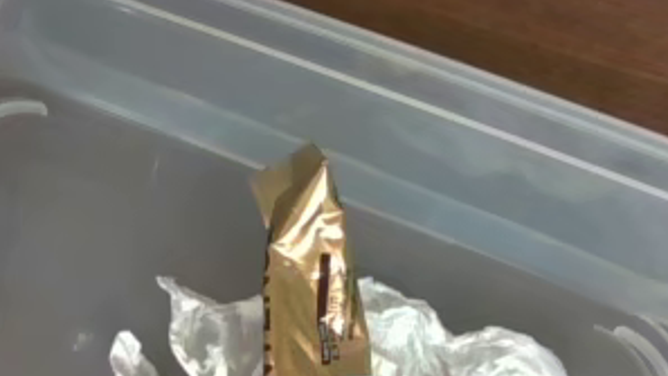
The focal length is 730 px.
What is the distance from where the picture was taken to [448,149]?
0.689ft

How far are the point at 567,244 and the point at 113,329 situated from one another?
159 millimetres

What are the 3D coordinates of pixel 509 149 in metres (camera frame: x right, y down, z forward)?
(0.043, -0.009, 0.193)

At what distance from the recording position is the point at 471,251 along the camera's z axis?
10.41 inches

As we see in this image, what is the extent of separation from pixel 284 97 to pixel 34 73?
0.364 ft

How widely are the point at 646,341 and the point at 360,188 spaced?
4.29 inches

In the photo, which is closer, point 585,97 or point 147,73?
point 147,73

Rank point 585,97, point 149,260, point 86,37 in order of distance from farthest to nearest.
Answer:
point 585,97 > point 149,260 > point 86,37

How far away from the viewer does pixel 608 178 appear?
0.19m

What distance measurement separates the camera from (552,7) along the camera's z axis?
0.30 m

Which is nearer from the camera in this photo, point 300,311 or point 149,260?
point 300,311

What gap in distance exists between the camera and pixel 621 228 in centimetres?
21.9

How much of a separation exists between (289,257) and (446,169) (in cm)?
5.6

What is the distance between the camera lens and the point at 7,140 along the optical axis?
26.8cm

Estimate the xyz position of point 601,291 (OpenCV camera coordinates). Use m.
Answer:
(0.090, 0.036, 0.260)

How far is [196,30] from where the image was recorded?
7.64 inches

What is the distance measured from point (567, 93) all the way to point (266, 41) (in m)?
0.14

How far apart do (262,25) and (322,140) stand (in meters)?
0.07

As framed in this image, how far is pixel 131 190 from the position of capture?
0.27 metres

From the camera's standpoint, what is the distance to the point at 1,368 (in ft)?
0.80

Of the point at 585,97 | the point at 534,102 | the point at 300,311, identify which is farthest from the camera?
the point at 585,97

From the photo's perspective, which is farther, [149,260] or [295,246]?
[149,260]

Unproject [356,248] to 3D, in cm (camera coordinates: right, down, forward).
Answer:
(0.7, 2.2, 26.3)
